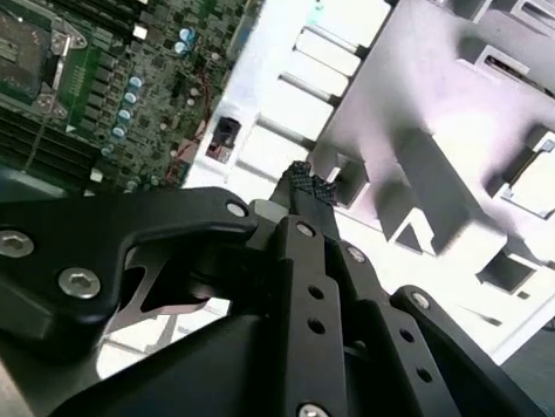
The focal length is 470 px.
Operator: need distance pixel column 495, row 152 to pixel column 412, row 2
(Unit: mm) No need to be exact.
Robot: 135 millimeters
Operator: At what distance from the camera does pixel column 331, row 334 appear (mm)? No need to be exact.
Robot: 83 millimeters
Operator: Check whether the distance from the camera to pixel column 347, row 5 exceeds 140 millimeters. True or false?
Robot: True
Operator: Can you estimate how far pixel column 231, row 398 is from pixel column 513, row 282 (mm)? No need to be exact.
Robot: 387 millimeters
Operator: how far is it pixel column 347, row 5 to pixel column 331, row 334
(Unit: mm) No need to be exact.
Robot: 294 millimeters
